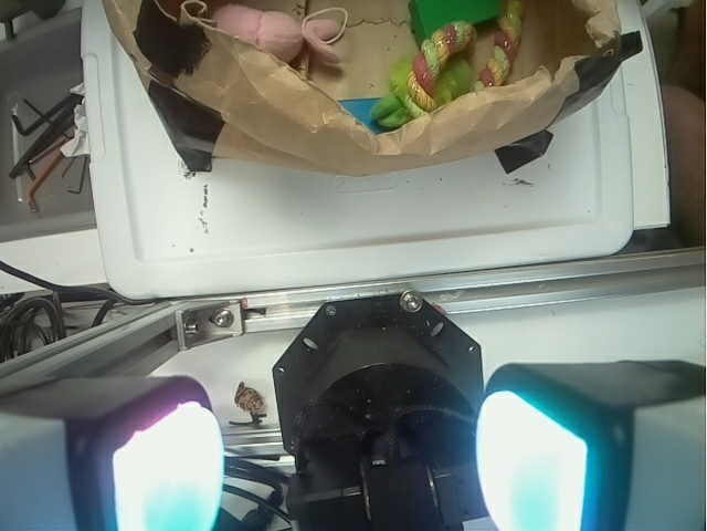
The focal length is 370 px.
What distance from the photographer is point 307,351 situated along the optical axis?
27.8cm

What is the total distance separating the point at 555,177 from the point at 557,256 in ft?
0.199

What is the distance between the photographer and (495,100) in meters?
0.148

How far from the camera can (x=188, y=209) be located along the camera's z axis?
11.27 inches

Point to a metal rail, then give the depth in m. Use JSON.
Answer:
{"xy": [441, 300], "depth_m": 0.280}

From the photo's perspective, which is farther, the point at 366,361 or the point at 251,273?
the point at 251,273

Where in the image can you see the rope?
(432, 54)

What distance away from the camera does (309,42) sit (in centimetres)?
24.3

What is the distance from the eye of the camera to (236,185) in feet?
0.930

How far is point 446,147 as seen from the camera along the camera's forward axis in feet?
0.506

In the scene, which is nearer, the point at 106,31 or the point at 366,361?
the point at 366,361

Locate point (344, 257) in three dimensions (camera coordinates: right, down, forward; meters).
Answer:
(0.006, -0.010, 0.284)

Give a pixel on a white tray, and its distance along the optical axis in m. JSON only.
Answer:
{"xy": [365, 221], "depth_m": 0.281}

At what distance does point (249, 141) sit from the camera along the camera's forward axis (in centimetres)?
20.6

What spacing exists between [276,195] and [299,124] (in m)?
0.136

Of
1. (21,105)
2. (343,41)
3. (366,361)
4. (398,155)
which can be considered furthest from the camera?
(21,105)

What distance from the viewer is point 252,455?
12.29 inches

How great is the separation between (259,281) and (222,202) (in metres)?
0.068

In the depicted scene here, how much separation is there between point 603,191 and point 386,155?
0.744 feet

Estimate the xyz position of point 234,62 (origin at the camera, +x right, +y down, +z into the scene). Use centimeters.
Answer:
(-4.1, -8.5, 14.5)
